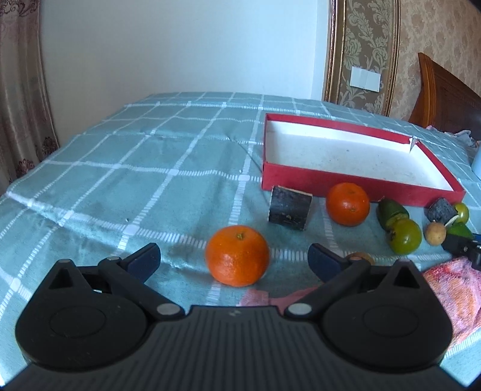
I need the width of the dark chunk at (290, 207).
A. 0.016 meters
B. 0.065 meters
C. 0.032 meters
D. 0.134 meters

C.

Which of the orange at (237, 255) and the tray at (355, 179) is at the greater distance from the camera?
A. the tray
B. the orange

A.

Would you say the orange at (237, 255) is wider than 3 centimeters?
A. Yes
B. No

A.

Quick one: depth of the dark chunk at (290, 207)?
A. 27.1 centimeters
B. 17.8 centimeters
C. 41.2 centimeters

B.

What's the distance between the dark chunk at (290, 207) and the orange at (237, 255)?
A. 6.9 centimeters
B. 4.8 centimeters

A.

